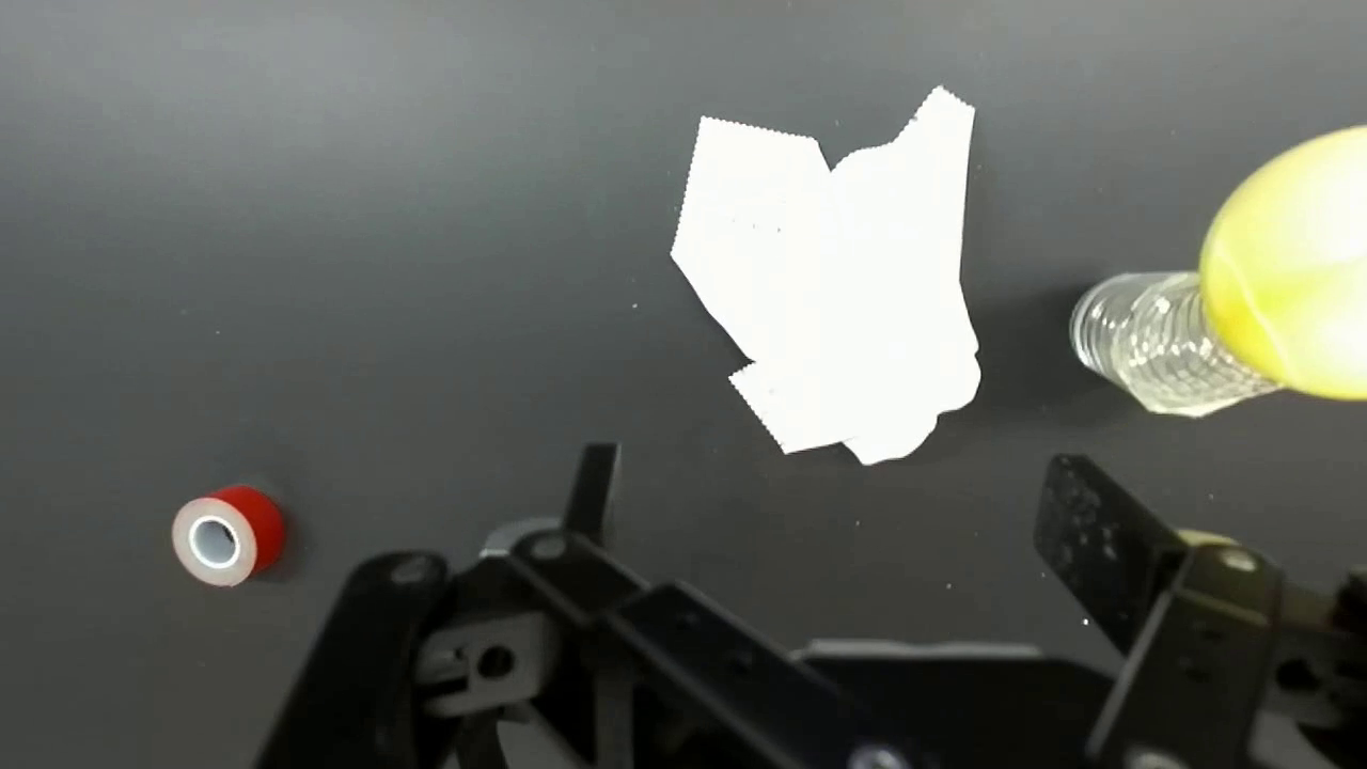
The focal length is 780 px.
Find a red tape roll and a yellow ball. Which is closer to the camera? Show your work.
Red tape roll: at (230, 521), depth: about 43.2 cm
Yellow ball: at (1284, 254), depth: about 20.1 cm
Depths: 20.1 < 43.2
Closer to the camera: yellow ball
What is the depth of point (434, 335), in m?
0.419
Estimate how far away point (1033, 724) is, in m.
0.085
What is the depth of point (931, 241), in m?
0.372
